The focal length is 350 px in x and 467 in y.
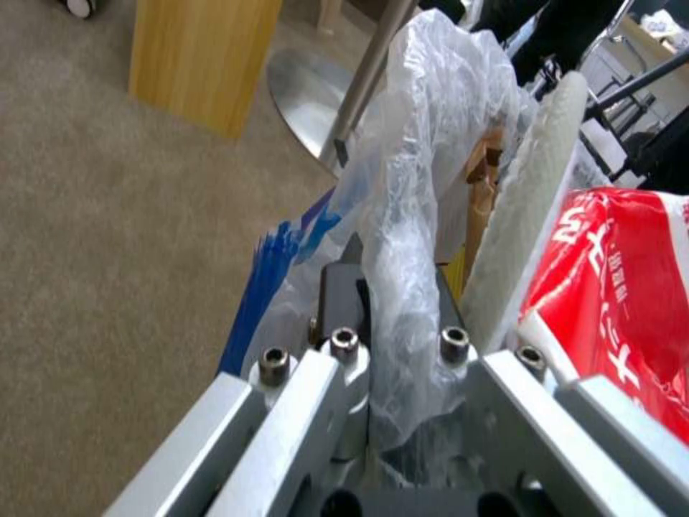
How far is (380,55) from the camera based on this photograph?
3.531ft

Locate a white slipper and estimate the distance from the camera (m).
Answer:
[532,215], 0.094 m

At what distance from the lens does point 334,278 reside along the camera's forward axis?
4.41 inches

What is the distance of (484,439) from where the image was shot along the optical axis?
84 millimetres

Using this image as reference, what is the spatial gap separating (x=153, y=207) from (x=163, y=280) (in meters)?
0.122

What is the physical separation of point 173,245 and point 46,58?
0.390m

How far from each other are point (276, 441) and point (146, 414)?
491 millimetres

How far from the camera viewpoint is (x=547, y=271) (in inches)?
5.24

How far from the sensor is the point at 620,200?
6.05 inches

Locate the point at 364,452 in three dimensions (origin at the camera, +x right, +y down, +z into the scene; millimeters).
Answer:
(5, 39, 94)

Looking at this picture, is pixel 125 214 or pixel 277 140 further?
pixel 277 140

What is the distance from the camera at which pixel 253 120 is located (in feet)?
3.039

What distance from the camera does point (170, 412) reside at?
19.05 inches

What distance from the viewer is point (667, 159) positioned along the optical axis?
1038mm

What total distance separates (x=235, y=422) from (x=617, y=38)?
2526mm

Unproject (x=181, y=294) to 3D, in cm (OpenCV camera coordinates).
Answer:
(-26.9, 4.4, 57.8)

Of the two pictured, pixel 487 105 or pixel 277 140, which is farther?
pixel 277 140

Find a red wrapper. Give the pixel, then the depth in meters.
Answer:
[610,288], 0.151 meters

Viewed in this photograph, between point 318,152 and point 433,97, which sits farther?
point 318,152
